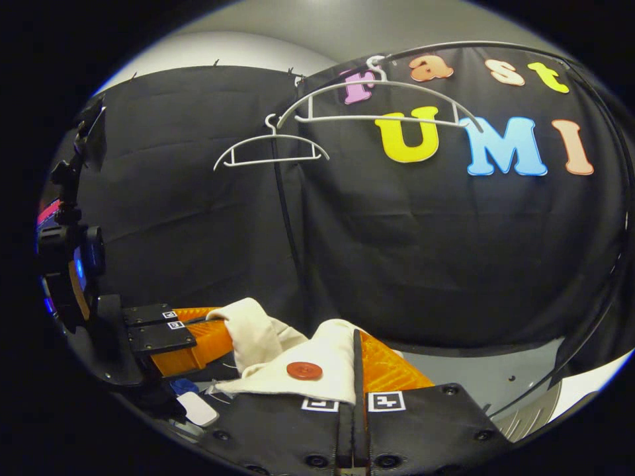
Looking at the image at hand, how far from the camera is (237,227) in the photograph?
914 millimetres

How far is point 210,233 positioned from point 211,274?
19.4 centimetres

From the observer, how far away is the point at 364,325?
1.12 meters

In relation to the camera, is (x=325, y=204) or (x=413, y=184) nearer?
(x=413, y=184)

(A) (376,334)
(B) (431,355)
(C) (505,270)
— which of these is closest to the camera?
(C) (505,270)

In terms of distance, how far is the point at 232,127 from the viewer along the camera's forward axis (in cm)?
83.3

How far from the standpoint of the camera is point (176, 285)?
26.98 inches

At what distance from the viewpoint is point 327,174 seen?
3.554 feet

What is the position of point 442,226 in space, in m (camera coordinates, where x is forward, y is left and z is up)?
(0.761, -0.509, 0.058)

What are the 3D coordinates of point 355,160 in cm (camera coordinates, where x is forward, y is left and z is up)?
(95.9, -17.4, 42.8)

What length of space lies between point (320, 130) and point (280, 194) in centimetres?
46.6

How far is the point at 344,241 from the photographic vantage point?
3.558 ft

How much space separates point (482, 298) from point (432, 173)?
0.67 m

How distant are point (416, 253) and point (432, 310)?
0.34 metres

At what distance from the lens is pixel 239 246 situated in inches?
36.26

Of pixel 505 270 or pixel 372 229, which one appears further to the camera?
pixel 372 229

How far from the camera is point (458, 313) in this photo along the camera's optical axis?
0.77 metres
